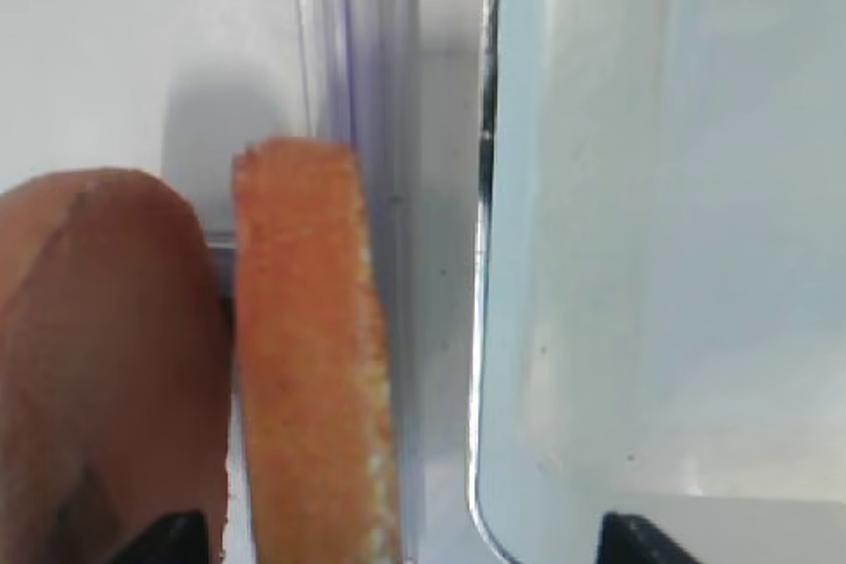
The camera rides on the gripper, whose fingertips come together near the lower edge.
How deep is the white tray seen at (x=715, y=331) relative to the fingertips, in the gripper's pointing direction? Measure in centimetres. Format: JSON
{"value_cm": 7}

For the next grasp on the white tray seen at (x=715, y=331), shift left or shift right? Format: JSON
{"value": "right"}

